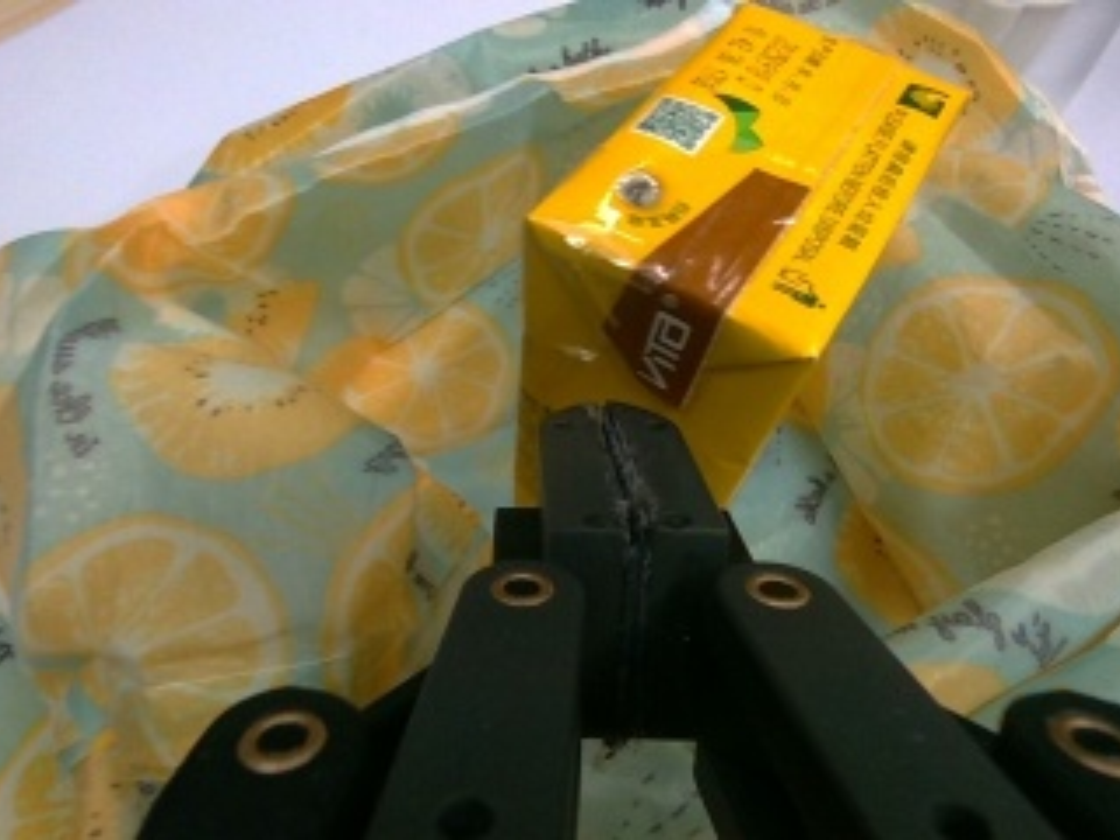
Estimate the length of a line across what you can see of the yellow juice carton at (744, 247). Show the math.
Real size ~ 3.8 cm
Opposite edges: (589, 160), (848, 306)
Size in the image = sqrt((848 - 589)**2 + (306 - 160)**2) = 297 px
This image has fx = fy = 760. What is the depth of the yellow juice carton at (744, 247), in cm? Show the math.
Distance = focal length * real size / size in the image = 760 * 3.8 / 297 = 9.7 cm
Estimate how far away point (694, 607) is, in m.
0.078
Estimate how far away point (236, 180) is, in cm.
16.1
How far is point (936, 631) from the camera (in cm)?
10.7
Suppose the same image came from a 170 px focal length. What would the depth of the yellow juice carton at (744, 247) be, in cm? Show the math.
Distance = focal length * real size / size in the image = 170 * 3.8 / 297 = 2.2 cm
